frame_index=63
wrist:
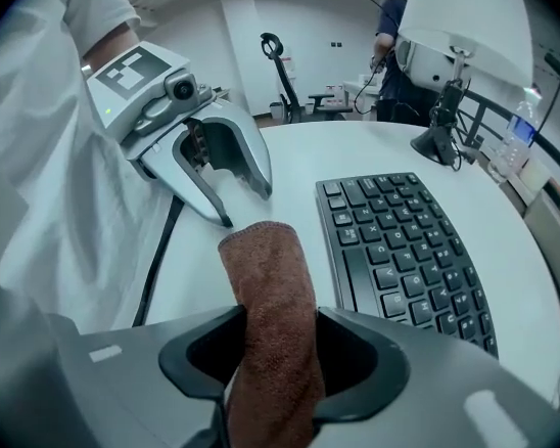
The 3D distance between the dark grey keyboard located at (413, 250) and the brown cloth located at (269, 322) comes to 12.5cm.
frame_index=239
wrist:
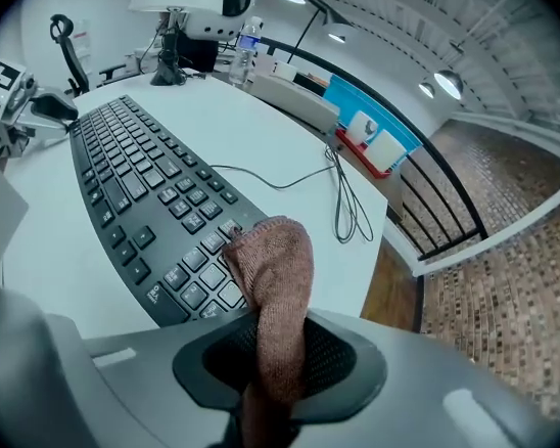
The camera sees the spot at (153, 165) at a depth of 13.1cm.
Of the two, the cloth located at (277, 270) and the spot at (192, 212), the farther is the spot at (192, 212).
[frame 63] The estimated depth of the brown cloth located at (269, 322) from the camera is 8.4cm.
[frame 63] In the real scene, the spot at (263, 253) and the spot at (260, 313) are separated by 4.2cm, point to point.
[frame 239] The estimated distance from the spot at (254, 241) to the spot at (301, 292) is 4.9cm.
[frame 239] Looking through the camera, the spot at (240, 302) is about 10.4cm away.
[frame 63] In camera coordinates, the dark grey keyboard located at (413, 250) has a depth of 10.3cm.
